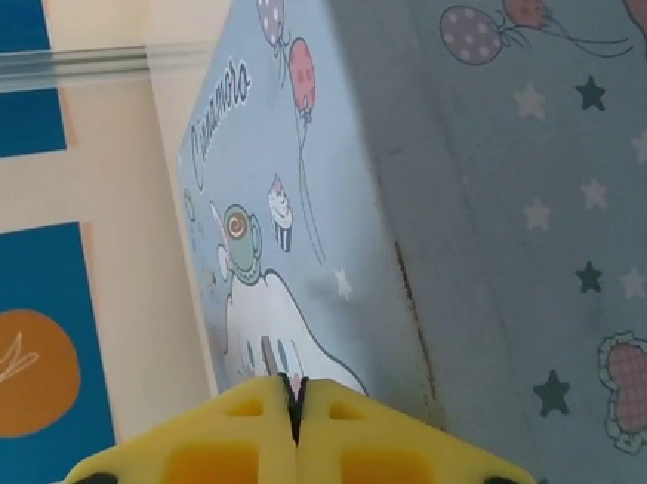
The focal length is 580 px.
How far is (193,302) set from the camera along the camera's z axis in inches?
33.29

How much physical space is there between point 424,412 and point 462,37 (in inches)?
2.63

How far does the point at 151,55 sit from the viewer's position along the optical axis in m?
0.749

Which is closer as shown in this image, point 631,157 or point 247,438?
point 247,438

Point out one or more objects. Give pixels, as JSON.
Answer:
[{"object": "key", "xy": [268, 354]}]

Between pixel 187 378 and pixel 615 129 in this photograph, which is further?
pixel 187 378

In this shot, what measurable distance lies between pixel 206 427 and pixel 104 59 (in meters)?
0.874

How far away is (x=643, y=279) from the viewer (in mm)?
111

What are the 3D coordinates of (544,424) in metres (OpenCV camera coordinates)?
(0.036, 0.030, 0.099)

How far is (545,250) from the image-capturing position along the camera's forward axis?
0.347 ft

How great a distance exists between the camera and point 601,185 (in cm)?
11.2

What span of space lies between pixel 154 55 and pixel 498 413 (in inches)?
28.52

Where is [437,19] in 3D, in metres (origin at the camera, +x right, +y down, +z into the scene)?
(0.021, -0.041, 0.106)

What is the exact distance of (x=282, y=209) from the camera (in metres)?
0.133

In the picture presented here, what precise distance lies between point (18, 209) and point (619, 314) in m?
0.835

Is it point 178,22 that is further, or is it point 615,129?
point 178,22

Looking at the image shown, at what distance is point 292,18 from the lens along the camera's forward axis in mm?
110

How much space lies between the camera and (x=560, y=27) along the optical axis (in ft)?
0.377
